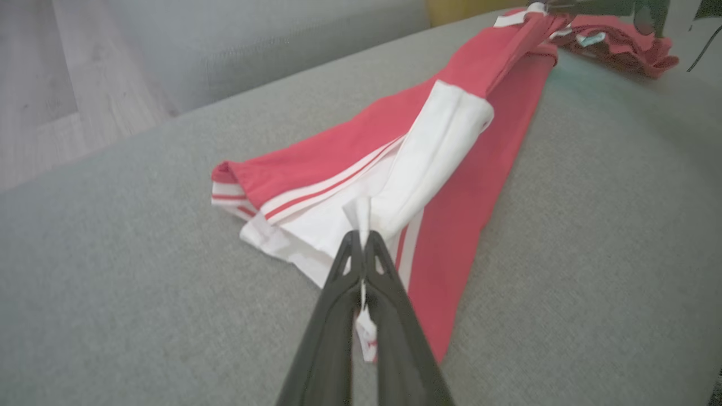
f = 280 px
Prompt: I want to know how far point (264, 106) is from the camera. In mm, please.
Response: 289 mm

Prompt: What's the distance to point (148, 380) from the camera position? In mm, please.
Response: 147 mm

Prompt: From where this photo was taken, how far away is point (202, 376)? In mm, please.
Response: 149 mm

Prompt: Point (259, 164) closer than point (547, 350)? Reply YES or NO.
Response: NO

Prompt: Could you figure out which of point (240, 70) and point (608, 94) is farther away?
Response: point (240, 70)

